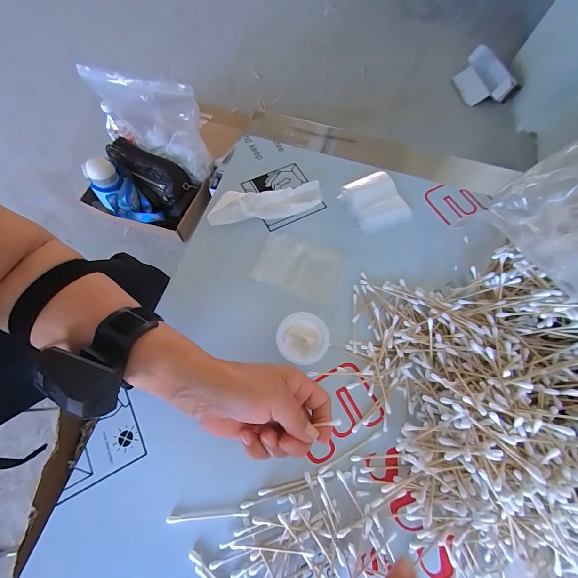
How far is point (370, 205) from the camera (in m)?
0.38
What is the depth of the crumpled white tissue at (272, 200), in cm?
37.0
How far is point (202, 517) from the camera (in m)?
0.25
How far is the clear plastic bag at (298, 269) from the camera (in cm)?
34.6
